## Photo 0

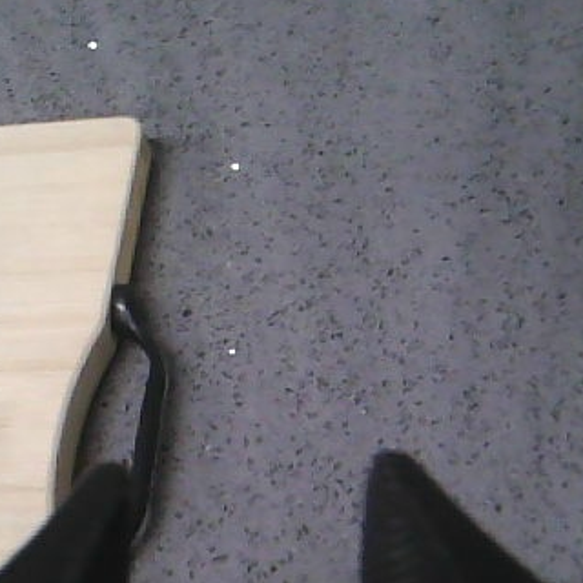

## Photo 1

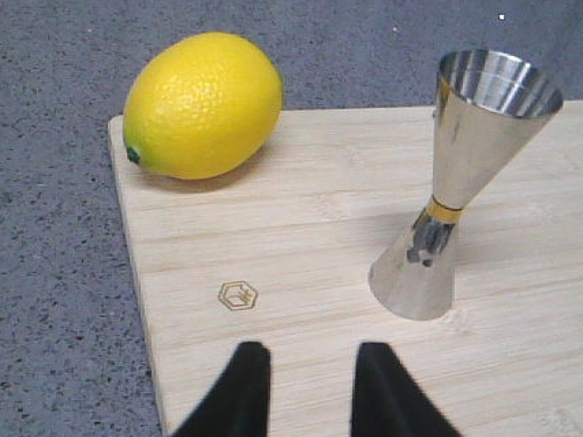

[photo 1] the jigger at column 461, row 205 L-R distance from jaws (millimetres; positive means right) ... 62
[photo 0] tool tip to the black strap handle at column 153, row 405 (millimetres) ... 172
